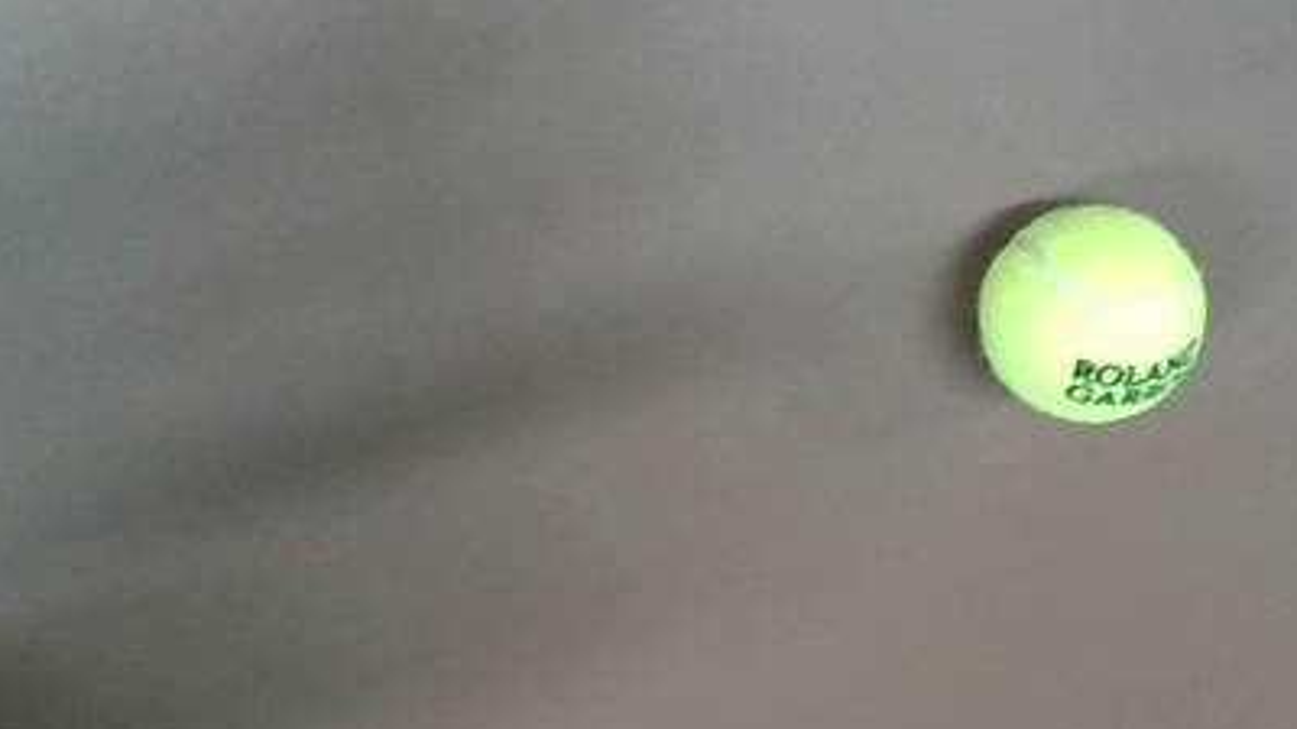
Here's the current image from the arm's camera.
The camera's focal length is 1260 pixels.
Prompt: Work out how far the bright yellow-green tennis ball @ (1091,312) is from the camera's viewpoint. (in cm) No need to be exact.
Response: 36 centimeters

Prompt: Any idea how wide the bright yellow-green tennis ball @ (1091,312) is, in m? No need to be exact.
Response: 0.07 meters

